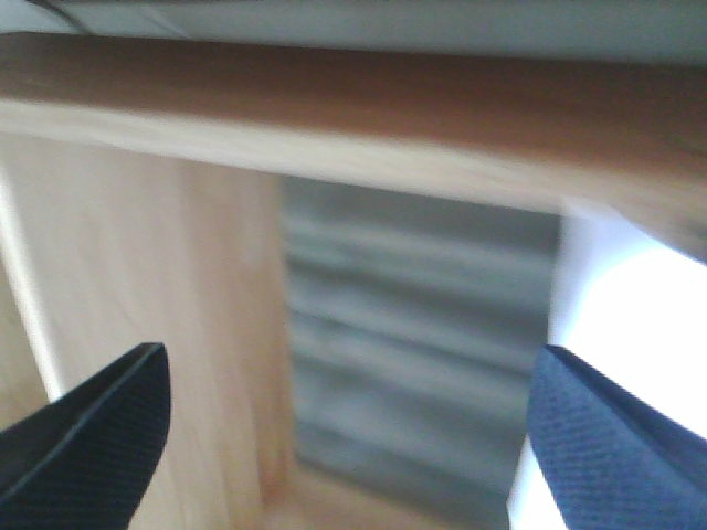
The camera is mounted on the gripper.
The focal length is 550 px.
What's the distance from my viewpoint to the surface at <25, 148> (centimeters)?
~30.2 centimeters
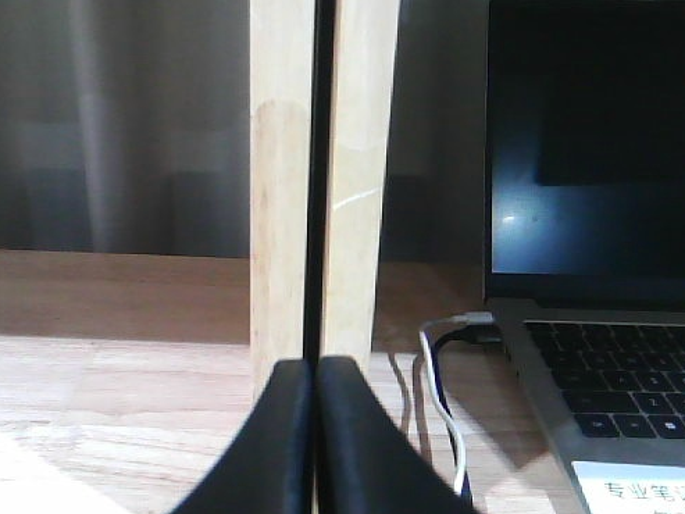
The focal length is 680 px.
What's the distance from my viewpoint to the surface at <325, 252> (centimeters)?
~18.1 centimeters
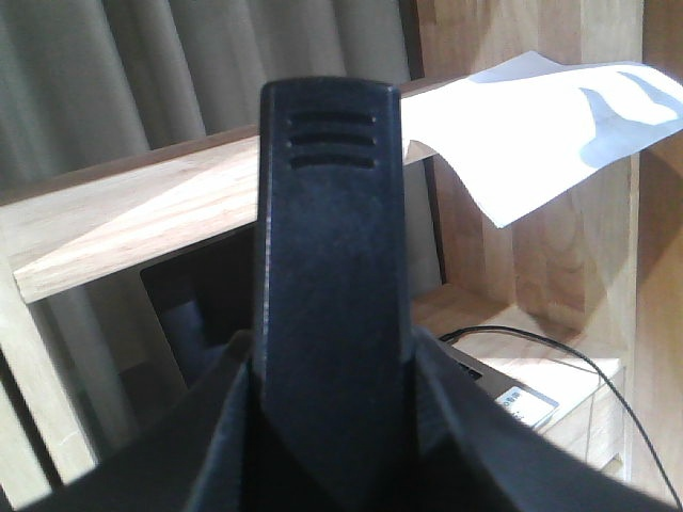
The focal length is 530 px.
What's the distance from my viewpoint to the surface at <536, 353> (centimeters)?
~67.2 centimeters
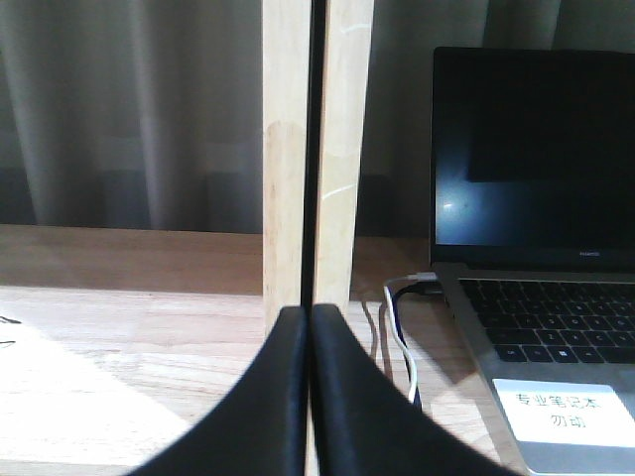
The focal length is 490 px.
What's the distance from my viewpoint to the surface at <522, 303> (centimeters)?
~41.6 centimeters
